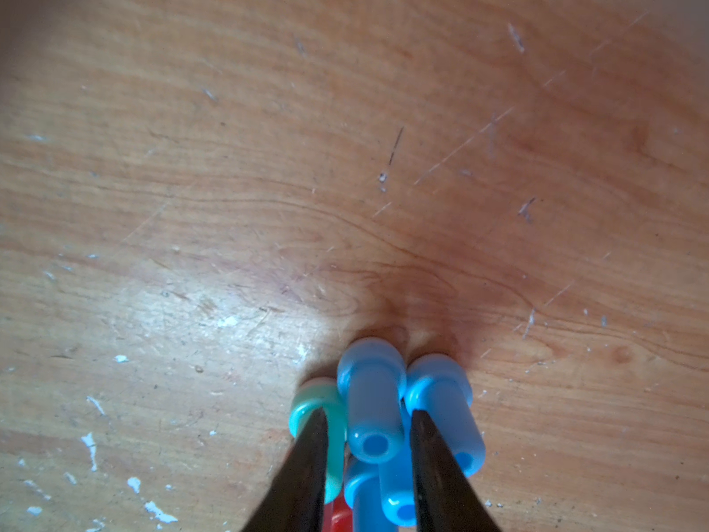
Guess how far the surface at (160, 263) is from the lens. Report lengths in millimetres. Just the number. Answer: 110
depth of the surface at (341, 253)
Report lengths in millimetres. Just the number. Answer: 108
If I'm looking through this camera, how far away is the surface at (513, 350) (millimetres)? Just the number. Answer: 122
